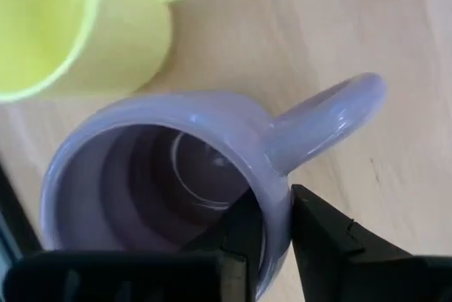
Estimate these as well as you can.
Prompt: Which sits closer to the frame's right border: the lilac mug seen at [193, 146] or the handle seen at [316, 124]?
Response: the handle

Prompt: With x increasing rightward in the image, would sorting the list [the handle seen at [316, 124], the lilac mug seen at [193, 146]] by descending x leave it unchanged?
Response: yes

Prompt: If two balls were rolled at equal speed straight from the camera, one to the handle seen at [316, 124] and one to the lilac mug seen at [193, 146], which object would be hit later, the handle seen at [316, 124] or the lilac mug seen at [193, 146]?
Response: the lilac mug

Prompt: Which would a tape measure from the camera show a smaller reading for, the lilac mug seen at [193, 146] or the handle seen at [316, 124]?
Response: the handle

